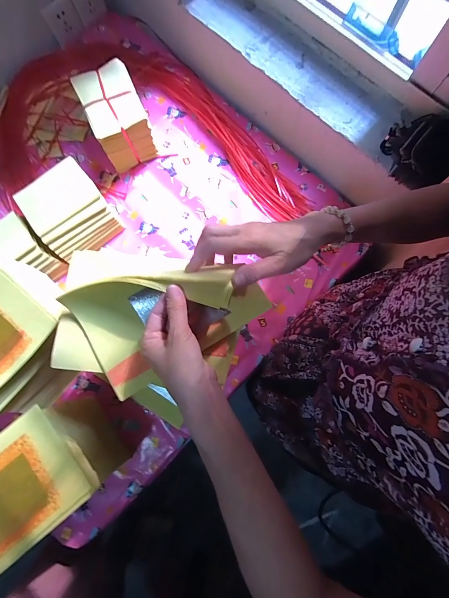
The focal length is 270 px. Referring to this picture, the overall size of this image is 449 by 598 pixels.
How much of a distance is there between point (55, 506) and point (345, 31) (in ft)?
3.21

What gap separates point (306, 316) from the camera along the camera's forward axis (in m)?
0.51

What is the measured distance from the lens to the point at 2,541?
0.41 metres

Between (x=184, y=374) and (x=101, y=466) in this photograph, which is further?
(x=101, y=466)

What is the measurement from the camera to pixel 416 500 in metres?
0.20

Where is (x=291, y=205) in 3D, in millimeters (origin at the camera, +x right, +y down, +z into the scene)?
(164, -228, 669)

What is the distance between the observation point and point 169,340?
0.28 m

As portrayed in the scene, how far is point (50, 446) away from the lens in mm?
429

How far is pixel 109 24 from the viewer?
0.78 metres

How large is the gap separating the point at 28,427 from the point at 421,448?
1.700 ft

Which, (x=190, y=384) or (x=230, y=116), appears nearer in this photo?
(x=190, y=384)

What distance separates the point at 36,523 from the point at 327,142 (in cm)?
86.3

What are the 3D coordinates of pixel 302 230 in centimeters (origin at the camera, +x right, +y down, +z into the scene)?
(8.8, -7.6, 30.6)

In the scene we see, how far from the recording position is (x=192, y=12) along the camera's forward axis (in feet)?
2.07

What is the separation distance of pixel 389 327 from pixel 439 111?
19.39 inches

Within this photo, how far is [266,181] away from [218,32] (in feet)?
1.10

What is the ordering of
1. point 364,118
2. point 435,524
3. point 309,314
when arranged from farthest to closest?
point 364,118
point 309,314
point 435,524

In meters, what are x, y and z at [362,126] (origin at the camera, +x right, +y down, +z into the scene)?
(0.282, -0.352, 0.559)

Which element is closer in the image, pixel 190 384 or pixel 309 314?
pixel 190 384

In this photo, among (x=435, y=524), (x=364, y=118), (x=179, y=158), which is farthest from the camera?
(x=179, y=158)

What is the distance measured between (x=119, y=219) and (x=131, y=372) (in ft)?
1.55

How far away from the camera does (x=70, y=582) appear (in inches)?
25.00

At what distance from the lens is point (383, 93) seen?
1.794 ft
